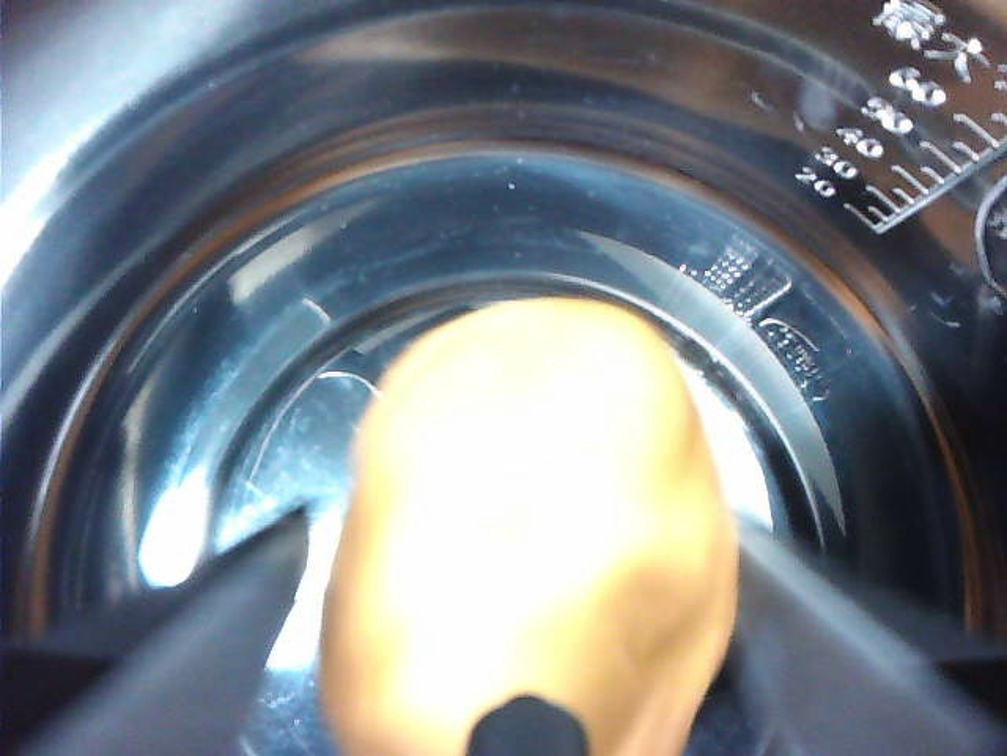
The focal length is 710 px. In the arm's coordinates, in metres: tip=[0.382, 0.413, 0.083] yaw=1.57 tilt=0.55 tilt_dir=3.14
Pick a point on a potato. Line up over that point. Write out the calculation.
Potato: at (527, 544)
Going straight down, the gripper lands at: (515, 512)
Offset right in the image: about 0.001 m
Offset up in the image: about -0.003 m
Image right, in the arm's axes = (cos(yaw), sin(yaw)) = (cos(1.57), sin(1.57)) = (0.001, 1.000)
Image up, in the arm's axes = (-sin(yaw), cos(yaw)) = (-1.000, 0.001)
Move = offset right * image right + offset up * image up = 0.001 * (0.001, 1.000) + (-0.003) * (-1.000, 0.001) = (0.003, 0.001) m
Goal = tip + move = (0.382, 0.413) + (0.003, 0.001) = (0.385, 0.414) m
Length of the move = sqrt(0.003^2 + 0.001^2) = 0.003 m
Lined up before the move (within 0.02 m)? 0.003 < 0.02, so yes
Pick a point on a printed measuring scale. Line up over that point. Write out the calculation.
Printed measuring scale: at (921, 111)
Going straight down, the gripper lands at: (515, 512)
Offset right in the image: about 0.056 m
Offset up in the image: about 0.058 m
Image right, in the arm's axes = (cos(yaw), sin(yaw)) = (cos(1.57), sin(1.57)) = (0.001, 1.000)
Image up, in the arm's axes = (-sin(yaw), cos(yaw)) = (-1.000, 0.001)
Move = offset right * image right + offset up * image up = 0.056 * (0.001, 1.000) + 0.058 * (-1.000, 0.001) = (-0.058, 0.056) m
Goal = tip + move = (0.382, 0.413) + (-0.058, 0.056) = (0.324, 0.469) m
Length of the move = sqrt((-0.058)^2 + 0.056^2) = 0.081 m
Lined up before the move (within 0.02 m)? 0.081 >= 0.02, so no
